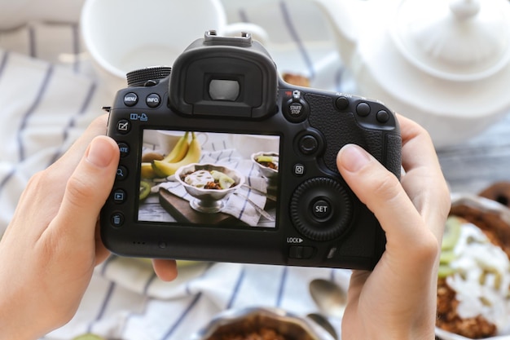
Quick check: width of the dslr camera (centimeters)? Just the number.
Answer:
16.2
